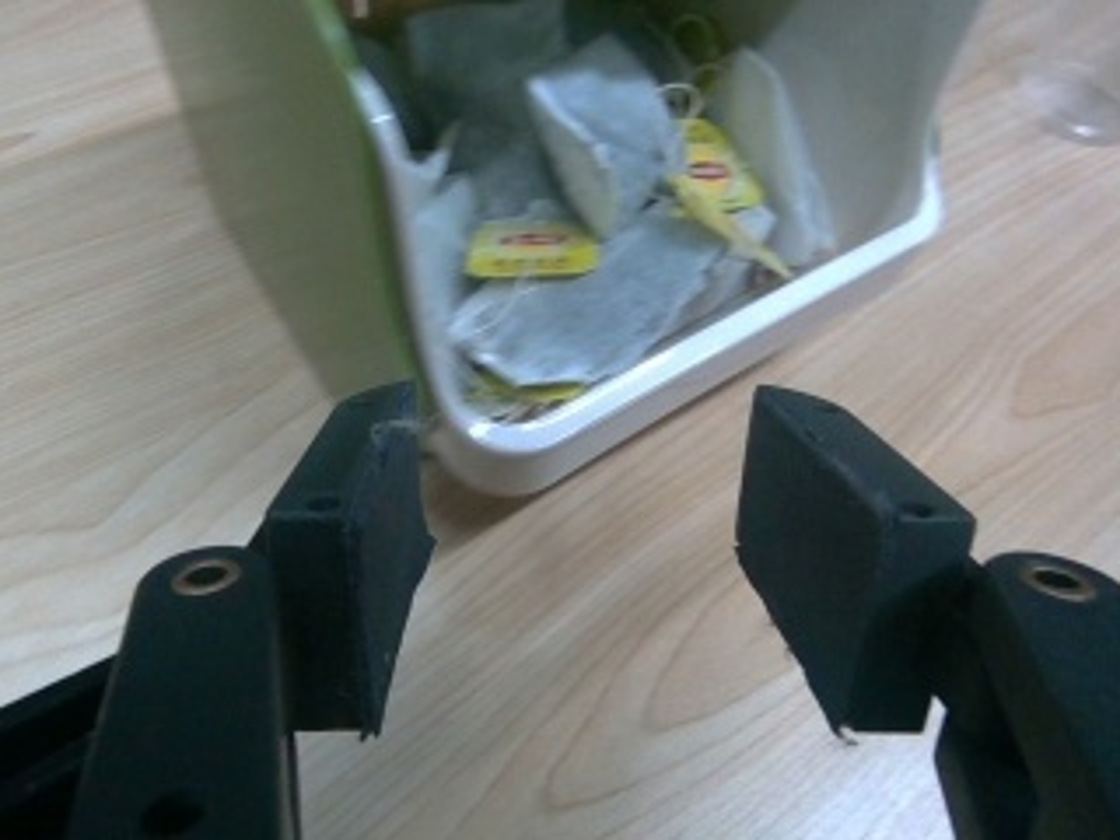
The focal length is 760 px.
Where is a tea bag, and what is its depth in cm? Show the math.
Position in the image: (603, 127)
Opposite edges: (564, 63), (646, 198)
Span in the image = sqrt((646 - 564)^2 + (198 - 63)^2) = 158 px
Physical span ≈ 3.4 cm
Distance = focal length * physical span / span in the image = 760 * 3.4 / 158 = 16.4 cm
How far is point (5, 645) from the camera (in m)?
0.174
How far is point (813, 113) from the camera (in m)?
0.193
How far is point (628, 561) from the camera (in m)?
0.194
